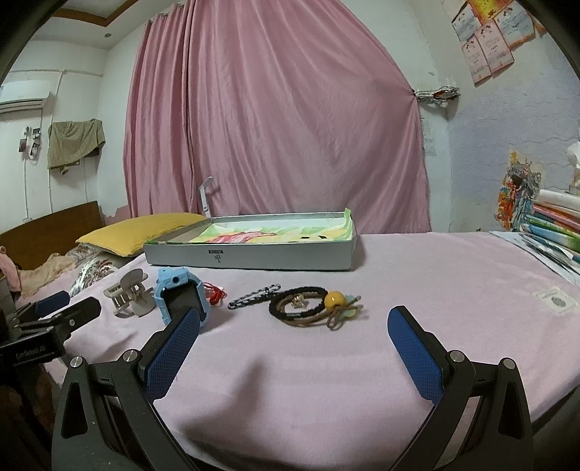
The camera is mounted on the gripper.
<question>depth of point [239, 169]
A. 145.8 centimeters
B. 638.5 centimeters
C. 305.1 centimeters
D. 1335.9 centimeters</question>
<answer>A. 145.8 centimeters</answer>
<question>Quick sanity check: point [324, 270] more than 60 centimeters out from the camera?
A. Yes
B. No</question>
<answer>B. No</answer>
<question>Could you check which is nearer to the camera, point [459, 187] or point [349, 329]?
A. point [459, 187]
B. point [349, 329]</question>
<answer>B. point [349, 329]</answer>
